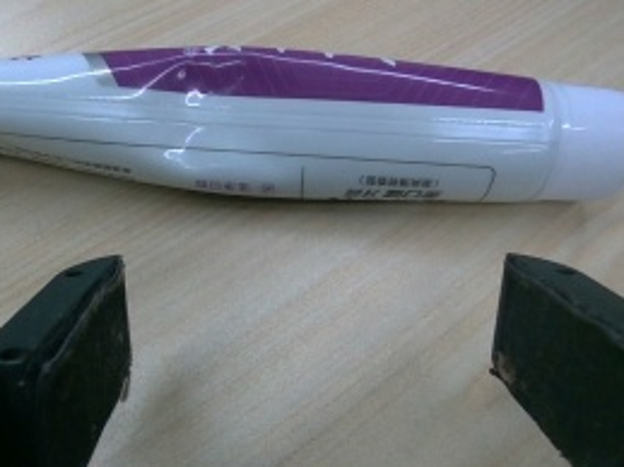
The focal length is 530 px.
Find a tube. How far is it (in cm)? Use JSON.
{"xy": [263, 121], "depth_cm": 12.4}
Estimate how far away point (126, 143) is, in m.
0.13
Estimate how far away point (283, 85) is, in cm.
12.4
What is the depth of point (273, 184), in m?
0.13
